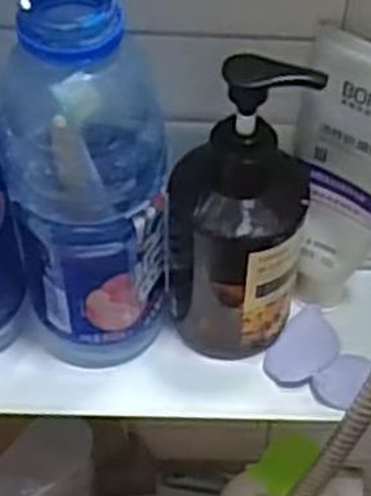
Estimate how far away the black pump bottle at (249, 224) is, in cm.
43.4
